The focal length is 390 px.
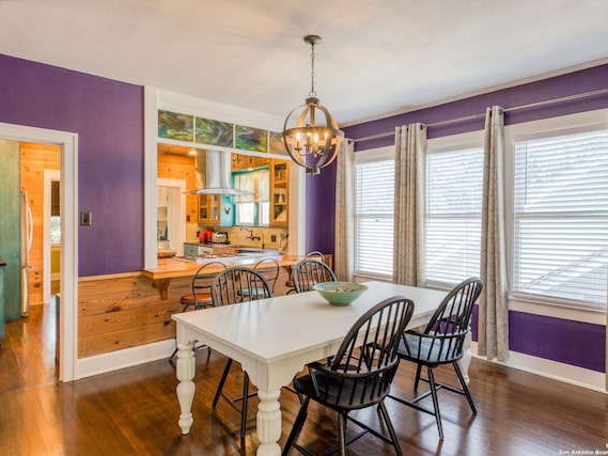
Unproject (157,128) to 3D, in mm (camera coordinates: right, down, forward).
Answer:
(-1408, -957, 3751)

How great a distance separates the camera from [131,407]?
2746 millimetres

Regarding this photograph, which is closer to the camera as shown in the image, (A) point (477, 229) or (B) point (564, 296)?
(B) point (564, 296)

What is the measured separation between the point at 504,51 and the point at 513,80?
28.5 inches

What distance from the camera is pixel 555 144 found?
130 inches

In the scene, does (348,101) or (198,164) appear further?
(198,164)

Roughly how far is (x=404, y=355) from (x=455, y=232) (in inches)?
76.2

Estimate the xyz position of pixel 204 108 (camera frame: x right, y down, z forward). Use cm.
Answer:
(-104, -125, 406)

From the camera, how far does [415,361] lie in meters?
2.41

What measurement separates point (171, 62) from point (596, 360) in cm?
413

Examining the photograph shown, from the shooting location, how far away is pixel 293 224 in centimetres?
519

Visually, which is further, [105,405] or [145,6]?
[105,405]

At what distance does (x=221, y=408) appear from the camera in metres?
2.71

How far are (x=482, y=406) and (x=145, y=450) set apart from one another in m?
2.24

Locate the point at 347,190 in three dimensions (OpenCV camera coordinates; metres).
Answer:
(0.56, -0.48, 4.92)

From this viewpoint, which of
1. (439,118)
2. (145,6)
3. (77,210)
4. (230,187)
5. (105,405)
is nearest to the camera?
(145,6)

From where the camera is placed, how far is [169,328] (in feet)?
12.6

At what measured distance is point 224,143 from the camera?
428 centimetres

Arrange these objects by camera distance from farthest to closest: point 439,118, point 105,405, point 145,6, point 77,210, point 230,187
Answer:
point 230,187
point 439,118
point 77,210
point 105,405
point 145,6

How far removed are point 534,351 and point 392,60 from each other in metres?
2.77

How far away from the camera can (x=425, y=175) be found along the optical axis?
4.20 m

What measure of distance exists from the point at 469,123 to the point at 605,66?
44.3 inches

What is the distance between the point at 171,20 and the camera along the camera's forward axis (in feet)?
8.01
